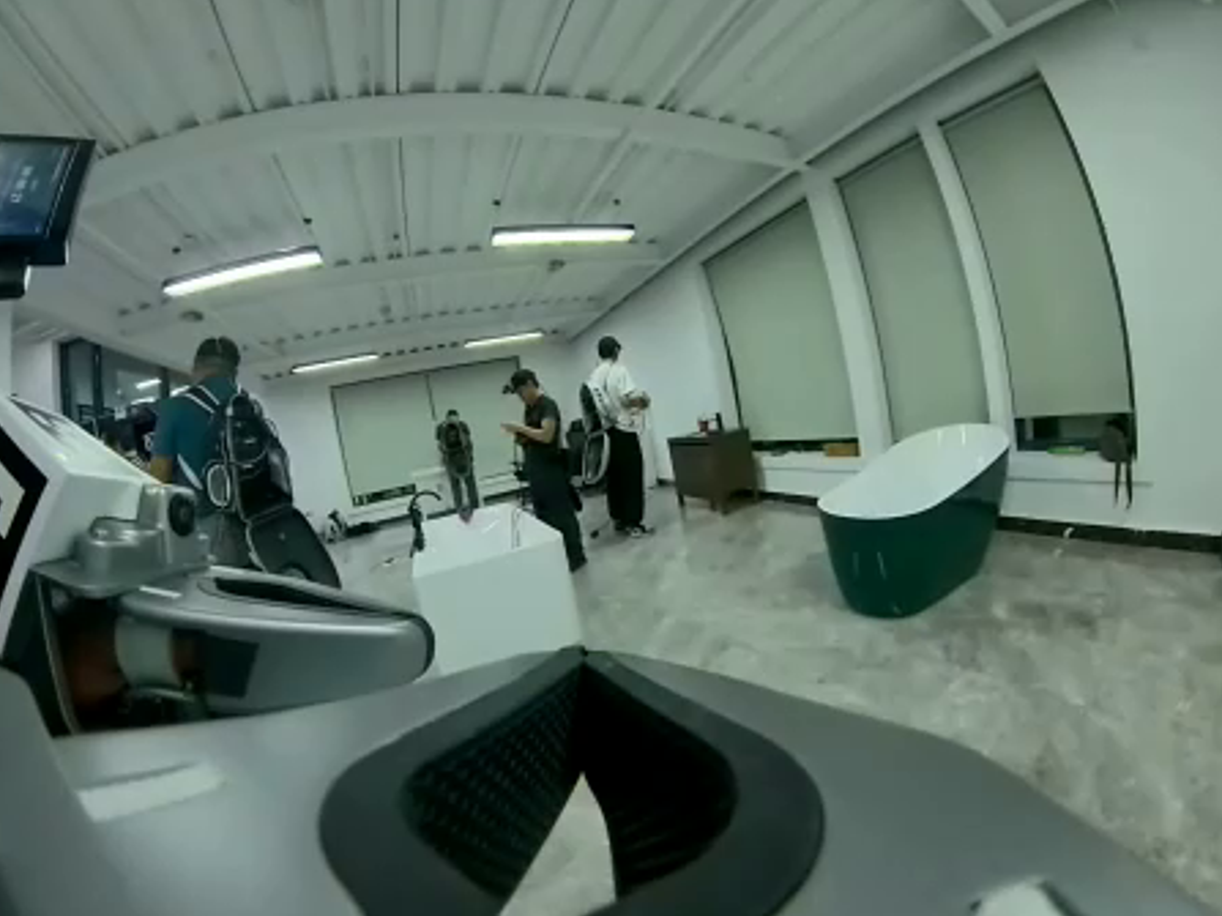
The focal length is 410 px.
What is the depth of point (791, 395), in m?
3.508
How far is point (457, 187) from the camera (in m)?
2.536
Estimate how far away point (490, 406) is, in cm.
554.8
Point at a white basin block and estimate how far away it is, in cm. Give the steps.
Location: (490, 589)
Opposite edges: (415, 602), (564, 567)
Size in the image = √((564 − 415)² + (602 − 567)²) = 153 px
Physical size ≈ 71.3 cm
Depth = focal length × physical size ÷ size in the image = 410 × 71.3 ÷ 153 = 191.1 cm
